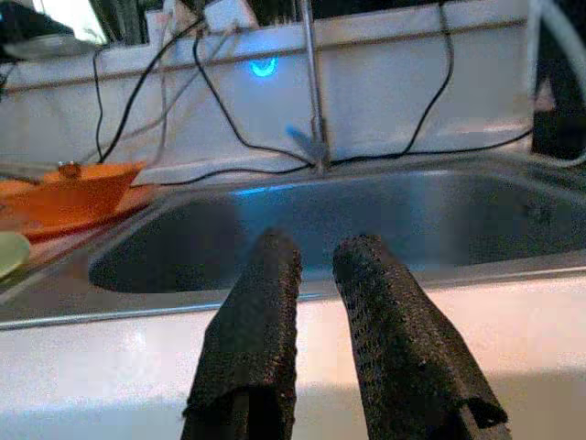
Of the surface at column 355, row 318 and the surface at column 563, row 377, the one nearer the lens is the surface at column 355, row 318.
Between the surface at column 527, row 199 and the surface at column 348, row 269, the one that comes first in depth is the surface at column 348, row 269.
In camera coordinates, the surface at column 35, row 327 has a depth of 217 millimetres.
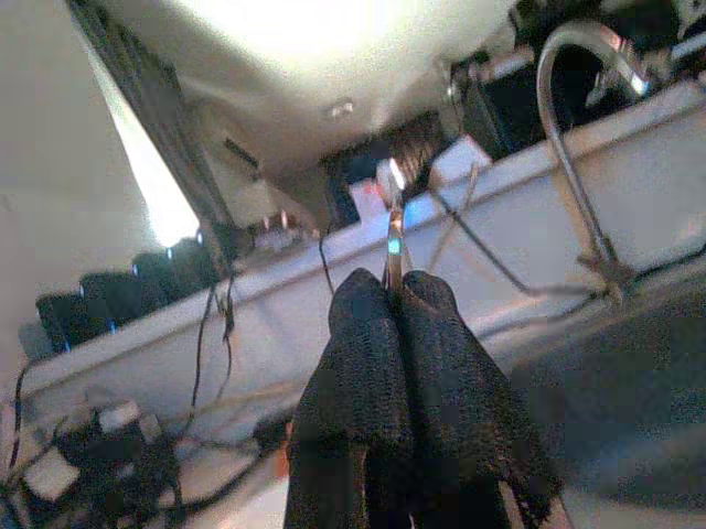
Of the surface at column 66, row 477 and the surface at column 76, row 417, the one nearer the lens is the surface at column 66, row 477.
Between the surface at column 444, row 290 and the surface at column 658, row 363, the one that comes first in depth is the surface at column 444, row 290.
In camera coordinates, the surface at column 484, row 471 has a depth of 55 millimetres.
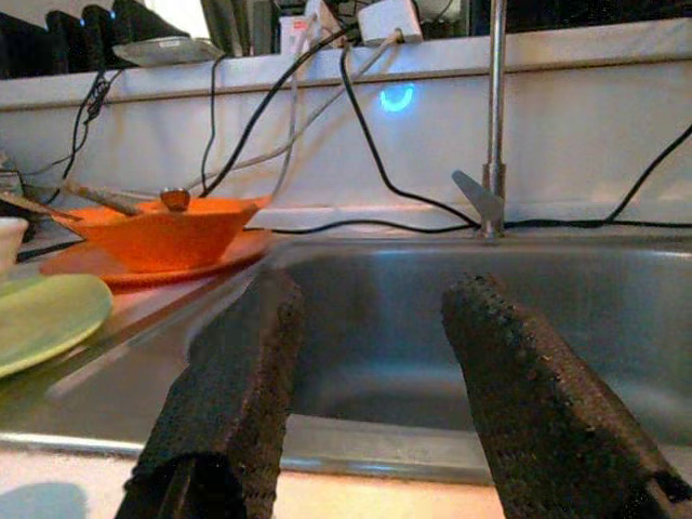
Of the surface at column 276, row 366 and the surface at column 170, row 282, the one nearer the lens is the surface at column 276, row 366.
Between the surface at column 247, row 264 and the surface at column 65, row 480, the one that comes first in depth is the surface at column 65, row 480.
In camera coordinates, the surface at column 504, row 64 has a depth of 472 millimetres.
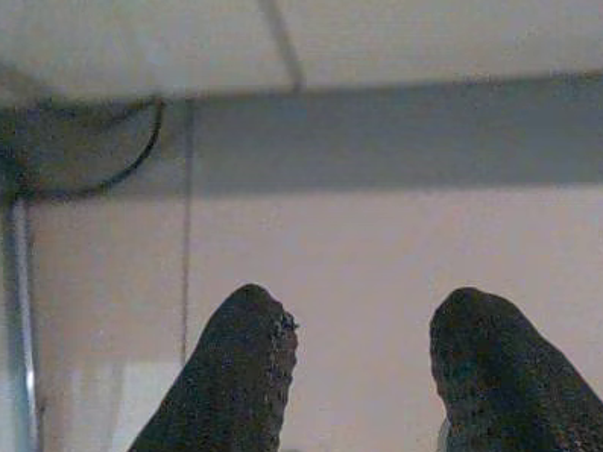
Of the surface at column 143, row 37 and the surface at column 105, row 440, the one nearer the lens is the surface at column 143, row 37.
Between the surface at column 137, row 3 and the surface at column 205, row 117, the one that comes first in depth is the surface at column 137, row 3.
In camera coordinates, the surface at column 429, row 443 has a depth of 616 millimetres.
